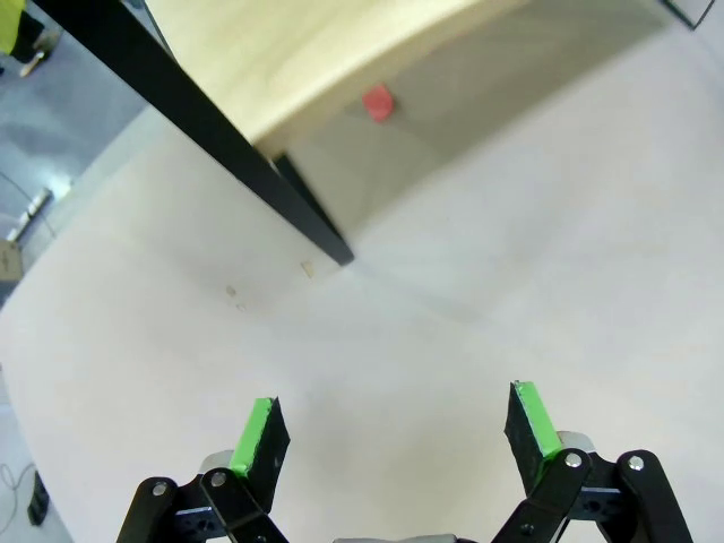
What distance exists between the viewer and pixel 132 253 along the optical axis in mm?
305

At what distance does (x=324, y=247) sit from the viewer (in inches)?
8.85

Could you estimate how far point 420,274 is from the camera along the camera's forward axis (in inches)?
10.43

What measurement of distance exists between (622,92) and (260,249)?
1.015 feet

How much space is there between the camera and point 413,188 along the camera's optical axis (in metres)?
0.273

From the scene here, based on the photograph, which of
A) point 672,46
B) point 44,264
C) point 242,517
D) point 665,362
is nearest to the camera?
point 242,517

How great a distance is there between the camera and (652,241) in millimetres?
242

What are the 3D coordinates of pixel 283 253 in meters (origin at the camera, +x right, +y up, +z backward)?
(-0.061, 0.024, -0.282)

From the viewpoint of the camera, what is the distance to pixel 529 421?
0.110 metres

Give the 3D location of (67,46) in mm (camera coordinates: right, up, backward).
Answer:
(-1791, 1426, -1623)

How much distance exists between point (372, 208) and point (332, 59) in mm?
163

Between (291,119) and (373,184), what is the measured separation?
16.3cm

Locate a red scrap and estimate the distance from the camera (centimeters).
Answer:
[377,102], 28.7 centimeters

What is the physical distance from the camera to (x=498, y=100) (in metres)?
0.272

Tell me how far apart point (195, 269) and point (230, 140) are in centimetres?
21.0

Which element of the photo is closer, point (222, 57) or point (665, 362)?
point (222, 57)

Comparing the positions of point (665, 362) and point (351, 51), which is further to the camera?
point (665, 362)

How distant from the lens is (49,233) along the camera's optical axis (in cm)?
154.2
